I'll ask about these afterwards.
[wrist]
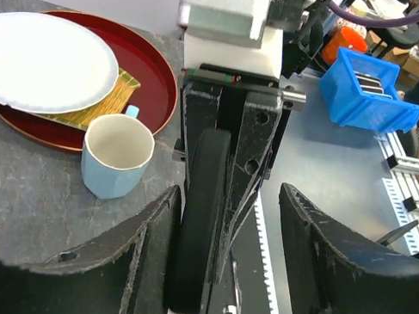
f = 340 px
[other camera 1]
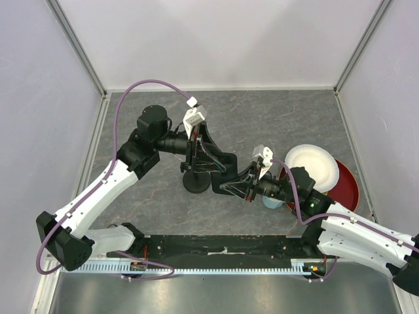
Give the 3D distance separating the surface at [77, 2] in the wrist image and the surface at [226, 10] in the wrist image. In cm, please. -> About 65.3 centimetres, straight-line.
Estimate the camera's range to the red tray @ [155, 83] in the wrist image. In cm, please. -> The depth is 64.0 centimetres.
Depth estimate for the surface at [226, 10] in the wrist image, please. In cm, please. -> I'd say 15.2 centimetres.
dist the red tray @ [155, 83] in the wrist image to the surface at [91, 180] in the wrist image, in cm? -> I get 26.3 centimetres.
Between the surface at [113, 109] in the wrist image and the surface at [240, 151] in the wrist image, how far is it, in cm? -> 37.7 centimetres
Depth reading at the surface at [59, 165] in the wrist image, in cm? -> About 49.2 centimetres from the camera.
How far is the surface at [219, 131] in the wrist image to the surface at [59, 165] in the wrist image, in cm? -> About 41.3 centimetres apart.
